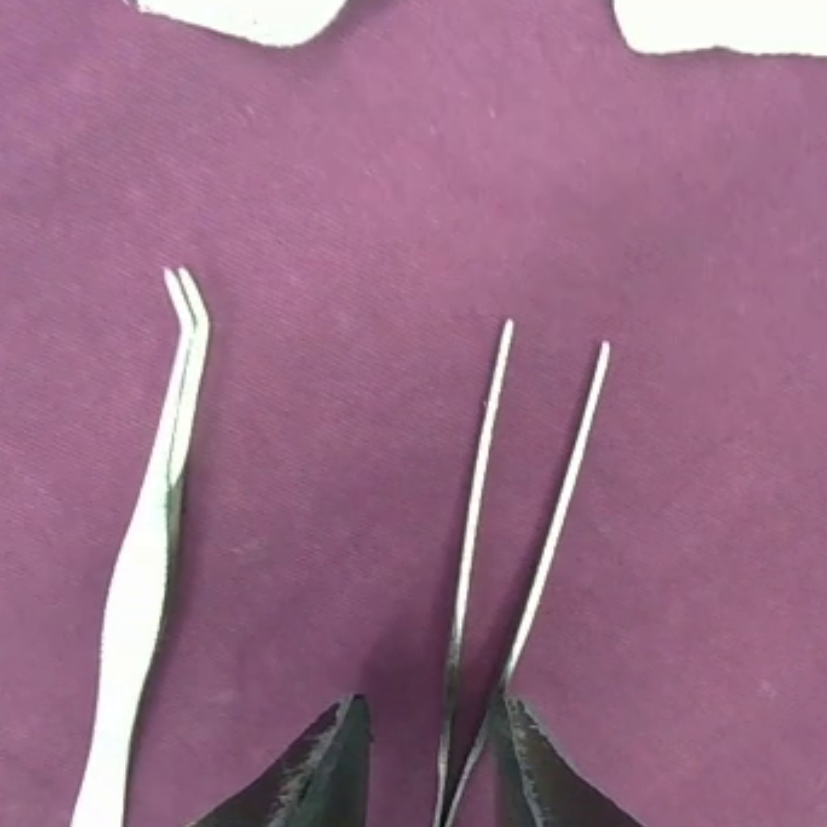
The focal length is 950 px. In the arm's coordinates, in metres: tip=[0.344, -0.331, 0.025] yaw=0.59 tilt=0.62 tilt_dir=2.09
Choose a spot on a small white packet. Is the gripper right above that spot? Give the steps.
Small white packet: at (257, 13)
Where the gripper would land: (432, 695)
Error right in the image ≈ -0.023 m
Error up in the image ≈ 0.099 m
Image right, in the arm's axes = (cos(yaw), sin(yaw)) = (cos(0.59), sin(0.59)) = (0.831, 0.556)
Image up, in the arm's axes = (-sin(yaw), cos(yaw)) = (-0.556, 0.831)
Move = error right · image right + error up · image up = -0.023 · (0.831, 0.556) + 0.099 · (-0.556, 0.831) = (-0.074, 0.069) m
Target = tip + move = (0.344, -0.331) + (-0.074, 0.069) = (0.270, -0.262) m
Distance to move = √((-0.074)² + 0.069²) = 0.101 m
Lined up (within 0.02 m)? 0.101 ≥ 0.02, so no
